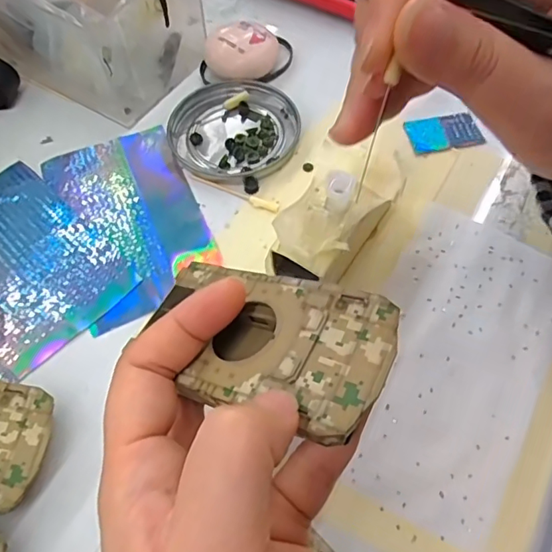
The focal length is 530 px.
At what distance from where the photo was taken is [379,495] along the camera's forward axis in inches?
8.78

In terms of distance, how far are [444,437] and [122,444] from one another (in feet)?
0.474

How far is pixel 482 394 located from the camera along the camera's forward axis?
241 millimetres

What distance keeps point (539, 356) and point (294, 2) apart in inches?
11.86

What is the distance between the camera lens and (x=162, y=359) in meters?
0.171

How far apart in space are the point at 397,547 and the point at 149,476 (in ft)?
0.387

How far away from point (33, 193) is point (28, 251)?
1.61 inches

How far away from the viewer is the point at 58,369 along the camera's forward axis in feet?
0.846

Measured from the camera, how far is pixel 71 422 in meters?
0.246

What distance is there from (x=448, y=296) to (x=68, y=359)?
7.55 inches

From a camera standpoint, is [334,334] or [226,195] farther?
[226,195]

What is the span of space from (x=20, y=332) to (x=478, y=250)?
0.241 m

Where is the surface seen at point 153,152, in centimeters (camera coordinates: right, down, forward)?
(-7.5, -7.6, 32.3)

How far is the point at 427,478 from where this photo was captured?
0.225m

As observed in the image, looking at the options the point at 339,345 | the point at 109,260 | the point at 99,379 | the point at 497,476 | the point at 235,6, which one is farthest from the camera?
the point at 235,6

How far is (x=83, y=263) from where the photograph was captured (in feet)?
0.936

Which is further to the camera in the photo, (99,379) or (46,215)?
(46,215)

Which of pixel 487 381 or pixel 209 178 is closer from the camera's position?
pixel 487 381

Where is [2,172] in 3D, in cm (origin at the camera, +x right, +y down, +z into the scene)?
(-16.4, -6.2, 32.0)

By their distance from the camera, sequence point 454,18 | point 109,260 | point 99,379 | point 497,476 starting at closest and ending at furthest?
point 454,18 < point 497,476 < point 99,379 < point 109,260

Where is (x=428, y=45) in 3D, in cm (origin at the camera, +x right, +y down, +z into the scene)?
(4.0, -6.1, 13.6)

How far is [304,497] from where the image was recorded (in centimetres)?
17.3

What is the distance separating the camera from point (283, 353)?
6.57 inches
